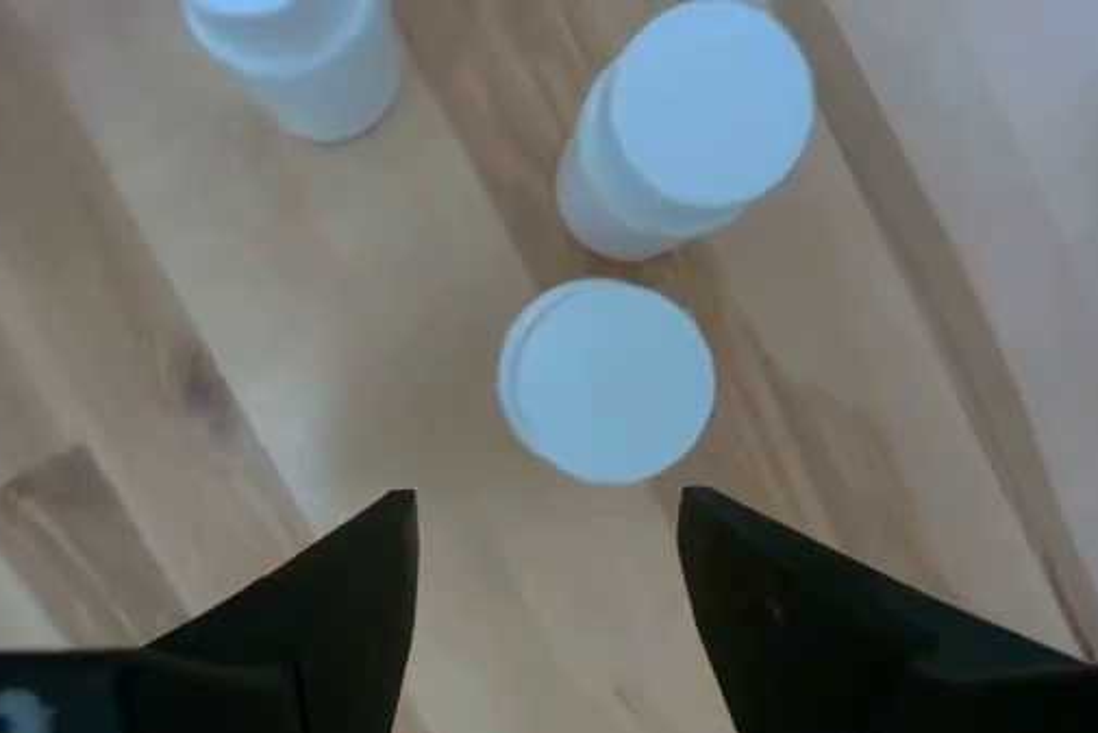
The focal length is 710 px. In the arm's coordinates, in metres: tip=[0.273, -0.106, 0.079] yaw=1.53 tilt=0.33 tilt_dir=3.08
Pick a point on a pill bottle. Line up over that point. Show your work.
Pill bottle: at (607, 379)
Going straight down, the gripper lands at: (528, 461)
Offset right in the picture ~ 0.010 m
Offset up in the picture ~ 0.021 m
Picture right, in the arm's axes = (cos(yaw), sin(yaw)) = (cos(1.53), sin(1.53)) = (0.041, 0.999)
Picture up, in the arm's axes = (-sin(yaw), cos(yaw)) = (-0.999, 0.041)
Move = offset right * picture right + offset up * picture up = 0.010 * (0.041, 0.999) + 0.021 * (-0.999, 0.041) = (-0.021, 0.011) m
Target = tip + move = (0.273, -0.106) + (-0.021, 0.011) = (0.252, -0.095) m
Length of the move = sqrt((-0.021)**2 + 0.011**2) = 0.024 m
Already lined up (within 0.02 m)? 0.024 >= 0.02, so no
